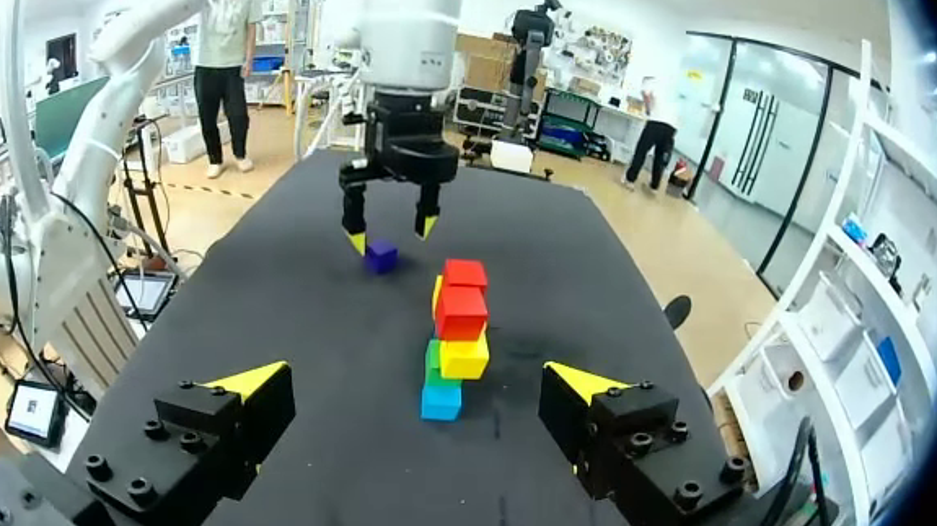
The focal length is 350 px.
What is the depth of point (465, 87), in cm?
357.2
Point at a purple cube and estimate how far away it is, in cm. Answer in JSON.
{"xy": [380, 254], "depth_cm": 42.1}
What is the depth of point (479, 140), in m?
3.151
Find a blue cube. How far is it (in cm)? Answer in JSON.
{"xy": [442, 401], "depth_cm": 26.8}
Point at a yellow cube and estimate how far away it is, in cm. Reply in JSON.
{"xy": [463, 357], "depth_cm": 24.0}
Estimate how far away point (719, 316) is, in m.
1.623
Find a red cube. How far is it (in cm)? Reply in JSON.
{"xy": [460, 306], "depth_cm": 23.7}
